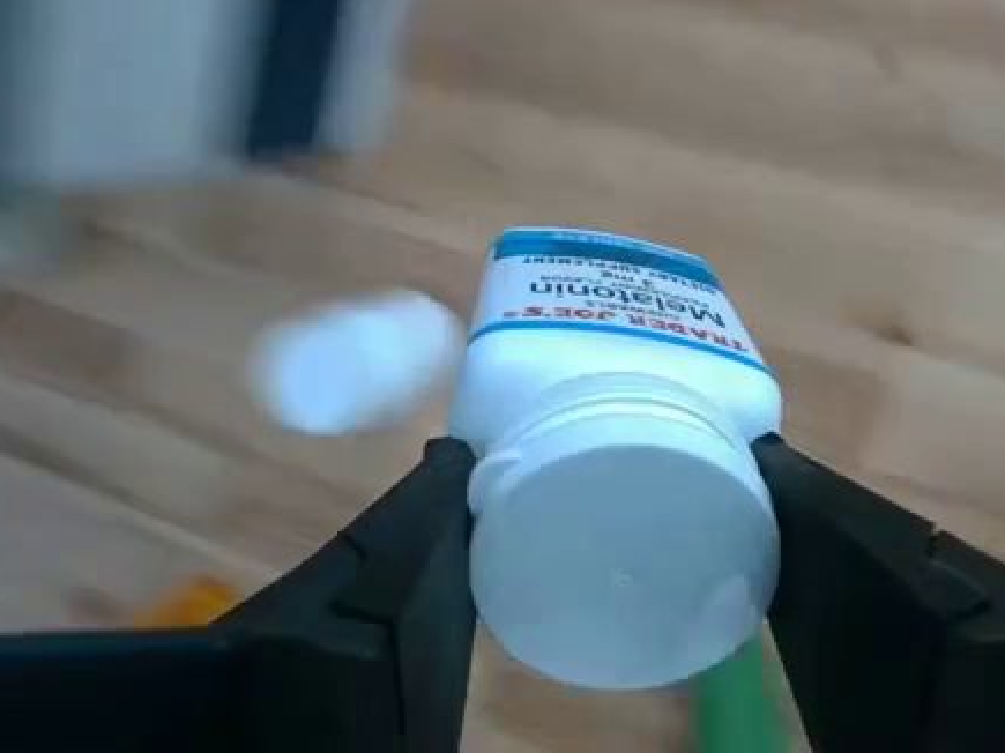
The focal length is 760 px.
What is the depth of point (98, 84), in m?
0.158
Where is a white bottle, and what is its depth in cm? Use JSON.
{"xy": [620, 396], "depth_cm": 9.1}
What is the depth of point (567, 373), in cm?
10.1
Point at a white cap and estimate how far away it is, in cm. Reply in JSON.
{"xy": [347, 363], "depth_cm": 23.3}
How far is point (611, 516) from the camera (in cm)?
8.5
